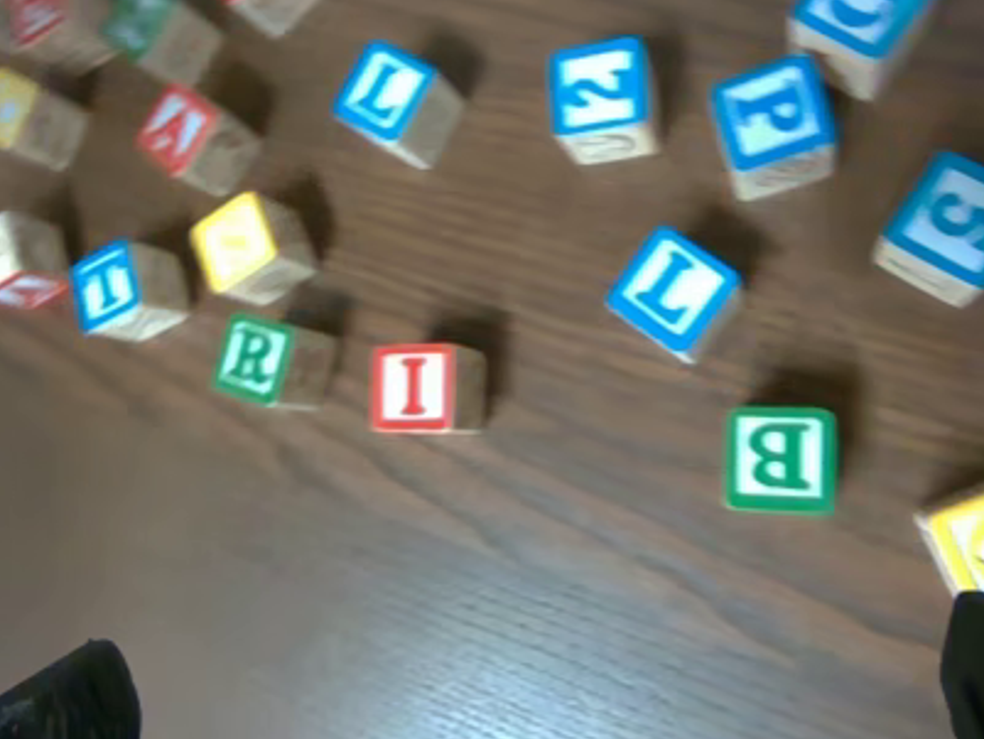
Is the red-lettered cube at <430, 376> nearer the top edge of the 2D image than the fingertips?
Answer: Yes.
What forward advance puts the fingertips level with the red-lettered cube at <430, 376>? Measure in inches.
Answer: The red-lettered cube at <430, 376>: 6.9 inches.
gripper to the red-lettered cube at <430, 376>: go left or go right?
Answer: Hmm, left.
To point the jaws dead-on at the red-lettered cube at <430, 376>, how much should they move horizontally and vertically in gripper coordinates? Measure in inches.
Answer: You'd move 1.1 inches left and 1.4 inches down.
